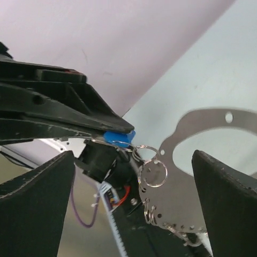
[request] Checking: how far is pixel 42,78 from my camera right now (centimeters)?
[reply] Around 20.8 cm.
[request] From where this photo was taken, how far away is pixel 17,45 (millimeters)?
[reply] Around 654 mm.
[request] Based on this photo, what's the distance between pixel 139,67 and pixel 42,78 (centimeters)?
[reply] Around 63.1 cm.
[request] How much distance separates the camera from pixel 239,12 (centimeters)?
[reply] Around 69.3 cm.
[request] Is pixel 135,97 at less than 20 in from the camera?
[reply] Nope.
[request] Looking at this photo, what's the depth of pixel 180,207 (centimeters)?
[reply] Around 19.6 cm.
